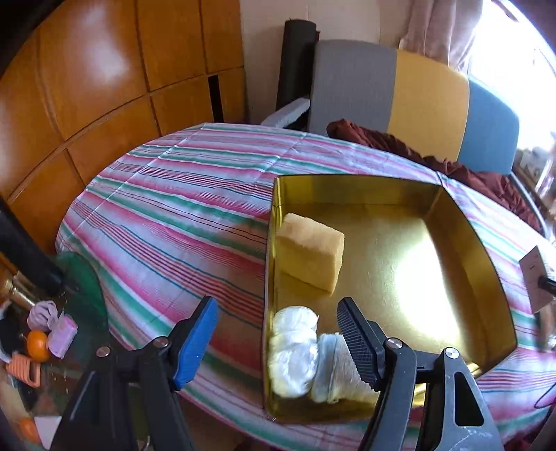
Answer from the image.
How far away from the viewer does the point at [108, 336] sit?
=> Approx. 192 millimeters
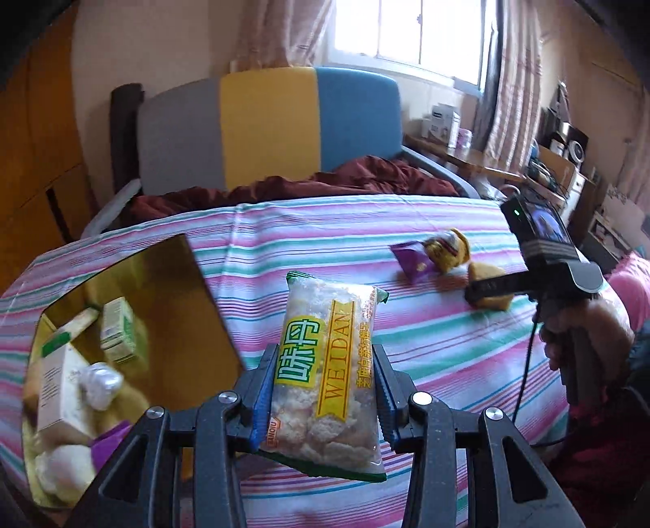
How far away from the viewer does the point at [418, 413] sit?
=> Approx. 69 millimeters
